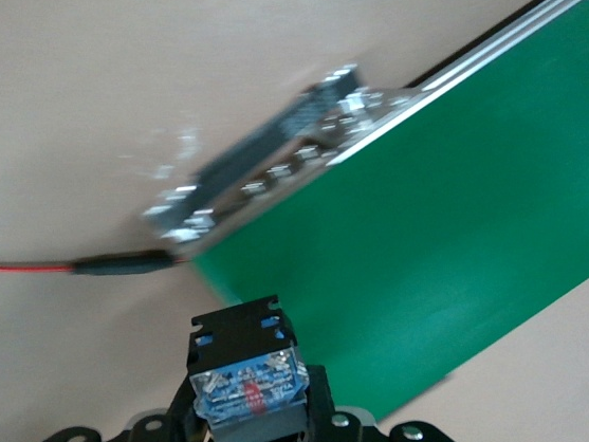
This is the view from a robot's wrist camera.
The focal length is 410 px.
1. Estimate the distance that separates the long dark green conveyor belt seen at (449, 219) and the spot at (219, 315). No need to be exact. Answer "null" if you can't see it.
13 cm
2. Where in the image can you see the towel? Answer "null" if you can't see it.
null
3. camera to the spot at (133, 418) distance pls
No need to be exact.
26 cm
